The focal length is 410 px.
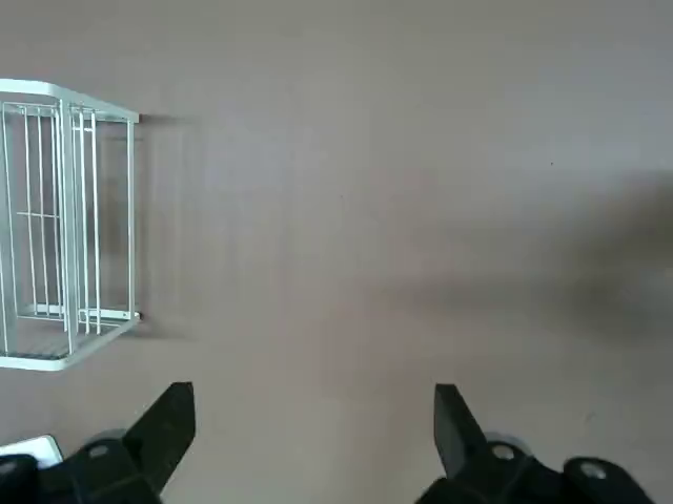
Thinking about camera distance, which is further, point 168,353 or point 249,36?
point 168,353

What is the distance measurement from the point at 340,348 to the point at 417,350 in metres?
0.12

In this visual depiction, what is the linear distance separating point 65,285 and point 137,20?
37.9 centimetres

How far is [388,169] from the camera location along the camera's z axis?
584mm

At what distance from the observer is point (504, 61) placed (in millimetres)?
554

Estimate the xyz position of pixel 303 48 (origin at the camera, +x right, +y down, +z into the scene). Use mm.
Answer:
(-48, -291, 564)

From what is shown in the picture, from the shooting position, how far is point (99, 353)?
0.65 meters

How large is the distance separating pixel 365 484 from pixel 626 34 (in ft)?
2.51

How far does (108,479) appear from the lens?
0.272ft

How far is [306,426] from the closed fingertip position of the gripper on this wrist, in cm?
54.6

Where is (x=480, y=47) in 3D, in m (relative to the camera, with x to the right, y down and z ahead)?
(0.194, -0.287, 0.553)

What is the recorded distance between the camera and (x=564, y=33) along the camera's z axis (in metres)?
0.55

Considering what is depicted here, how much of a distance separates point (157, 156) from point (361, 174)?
0.30 meters

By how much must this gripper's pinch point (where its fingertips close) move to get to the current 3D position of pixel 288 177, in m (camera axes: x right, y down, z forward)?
(-0.064, -0.166, 0.436)

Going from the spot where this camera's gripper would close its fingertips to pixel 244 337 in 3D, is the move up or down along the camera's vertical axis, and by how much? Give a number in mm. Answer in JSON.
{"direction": "down", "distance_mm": 74}

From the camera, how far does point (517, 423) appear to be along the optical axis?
63.6 centimetres

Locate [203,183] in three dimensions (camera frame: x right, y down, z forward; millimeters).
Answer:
(-198, -110, 599)

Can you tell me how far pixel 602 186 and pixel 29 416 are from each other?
0.96 m

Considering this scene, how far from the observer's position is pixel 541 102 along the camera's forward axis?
0.56 metres

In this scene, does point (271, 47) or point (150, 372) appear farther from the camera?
point (150, 372)

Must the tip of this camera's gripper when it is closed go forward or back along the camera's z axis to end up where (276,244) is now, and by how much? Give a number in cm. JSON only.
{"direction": "forward", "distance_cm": 45.2}

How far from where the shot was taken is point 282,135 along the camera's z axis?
1.913 feet

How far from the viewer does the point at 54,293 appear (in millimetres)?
630

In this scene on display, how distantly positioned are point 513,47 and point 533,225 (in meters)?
0.25
